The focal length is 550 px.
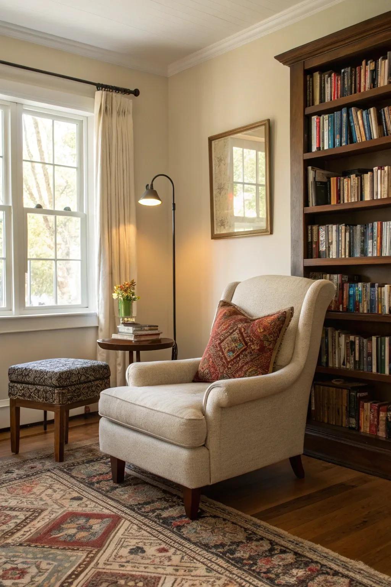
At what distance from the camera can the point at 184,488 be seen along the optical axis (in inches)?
92.2

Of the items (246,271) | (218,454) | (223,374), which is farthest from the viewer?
(246,271)

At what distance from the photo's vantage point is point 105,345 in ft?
11.5

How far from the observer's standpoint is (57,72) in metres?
4.02

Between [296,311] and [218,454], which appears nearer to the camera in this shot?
[218,454]

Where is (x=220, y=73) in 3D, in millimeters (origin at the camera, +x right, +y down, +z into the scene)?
(188, -1652, 4156)

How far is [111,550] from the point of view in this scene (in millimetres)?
2062

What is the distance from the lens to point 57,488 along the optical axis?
2.69 meters

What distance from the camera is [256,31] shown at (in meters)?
3.81

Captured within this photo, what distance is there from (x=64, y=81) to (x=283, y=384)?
9.24 ft

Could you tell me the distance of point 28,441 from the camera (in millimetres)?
3545

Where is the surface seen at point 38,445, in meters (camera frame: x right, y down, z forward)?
(-0.98, 0.95, 3.46)

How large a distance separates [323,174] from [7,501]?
2.46 meters

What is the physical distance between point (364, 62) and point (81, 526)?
2.70 m

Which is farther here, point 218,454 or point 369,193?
point 369,193

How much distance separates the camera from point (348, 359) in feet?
10.2

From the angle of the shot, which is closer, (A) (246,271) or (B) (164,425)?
(B) (164,425)

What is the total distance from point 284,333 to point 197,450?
783 millimetres

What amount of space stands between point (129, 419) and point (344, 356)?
1304 millimetres

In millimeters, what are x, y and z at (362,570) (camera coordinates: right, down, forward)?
(579, 958, 1907)

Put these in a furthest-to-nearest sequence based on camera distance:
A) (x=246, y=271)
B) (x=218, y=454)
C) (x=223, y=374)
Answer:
(x=246, y=271) > (x=223, y=374) > (x=218, y=454)

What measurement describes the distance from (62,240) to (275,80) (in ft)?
6.34

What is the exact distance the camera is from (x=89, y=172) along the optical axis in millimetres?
4324
